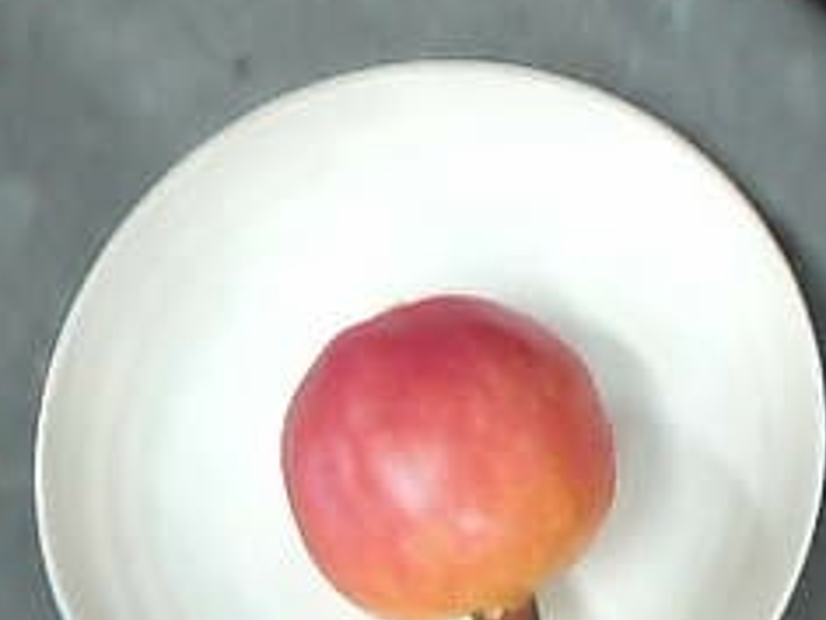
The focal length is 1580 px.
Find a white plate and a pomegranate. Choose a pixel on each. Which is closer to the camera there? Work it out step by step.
White plate: at (509, 183), depth ≈ 43.2 cm
Pomegranate: at (446, 453), depth ≈ 34.9 cm
Compare the depths: 34.9 < 43.2
Closer to the camera: pomegranate
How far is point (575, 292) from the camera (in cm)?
43.0
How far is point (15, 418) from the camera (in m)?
0.44
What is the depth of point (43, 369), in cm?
44.6
